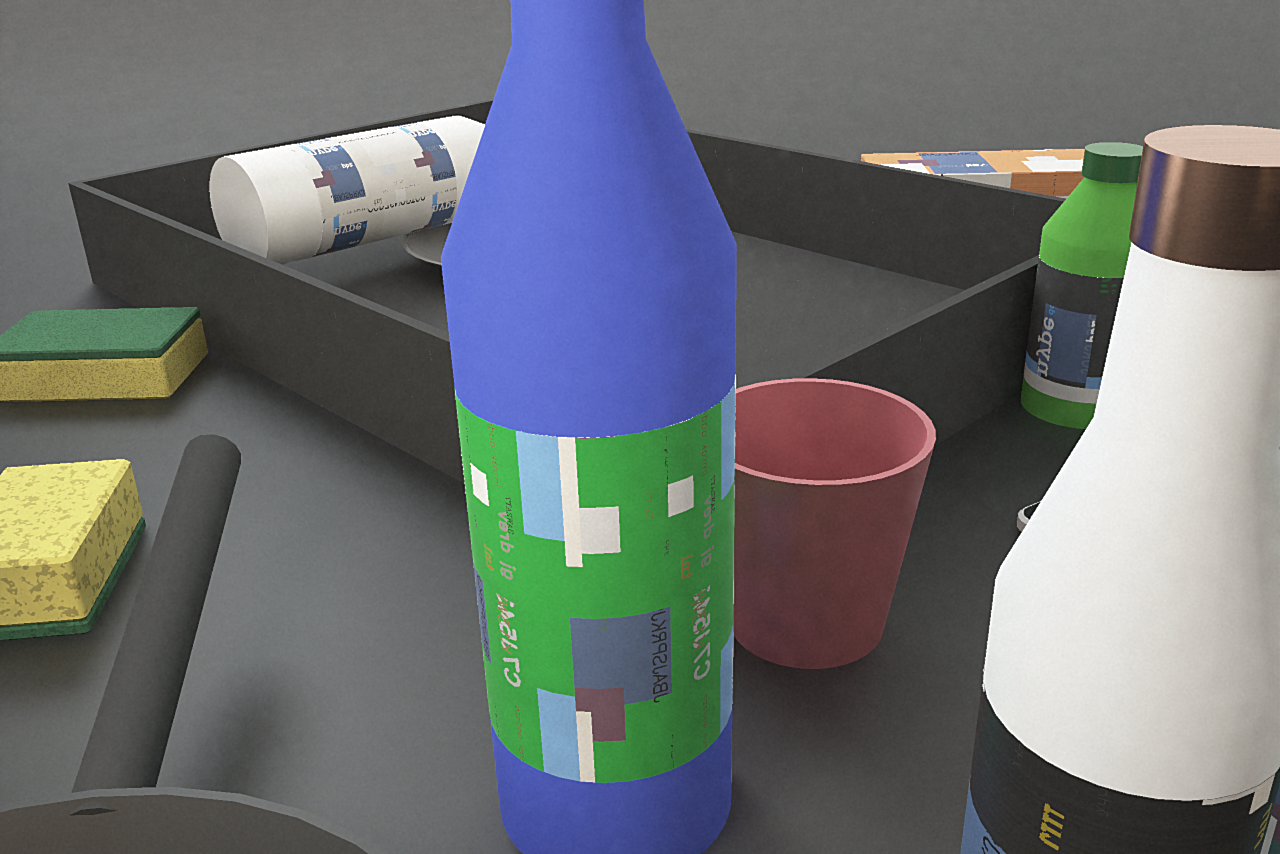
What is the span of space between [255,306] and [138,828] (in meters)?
0.407

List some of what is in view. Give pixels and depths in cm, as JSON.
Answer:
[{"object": "cup", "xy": [822, 530], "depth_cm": 40.2}]

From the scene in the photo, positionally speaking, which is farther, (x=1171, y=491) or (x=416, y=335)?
(x=416, y=335)

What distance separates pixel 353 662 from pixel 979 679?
0.236m

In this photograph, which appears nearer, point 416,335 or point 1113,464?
point 1113,464

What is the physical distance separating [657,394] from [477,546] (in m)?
0.074

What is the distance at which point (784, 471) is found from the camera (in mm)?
476

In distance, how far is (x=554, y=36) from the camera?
0.265 metres

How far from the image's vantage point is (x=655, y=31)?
196.7 centimetres

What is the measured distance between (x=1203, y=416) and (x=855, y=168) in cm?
65.2

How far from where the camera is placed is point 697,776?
1.135ft

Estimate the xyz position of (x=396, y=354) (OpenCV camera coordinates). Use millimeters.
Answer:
(-121, -36, 583)

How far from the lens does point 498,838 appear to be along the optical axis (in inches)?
14.52

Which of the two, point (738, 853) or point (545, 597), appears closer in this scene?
point (545, 597)

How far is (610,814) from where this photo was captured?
339 mm

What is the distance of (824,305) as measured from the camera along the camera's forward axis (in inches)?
30.55

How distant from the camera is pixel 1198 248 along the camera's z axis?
0.192m

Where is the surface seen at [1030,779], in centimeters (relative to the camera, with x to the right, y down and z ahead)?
(7.9, 7.1, 23.6)
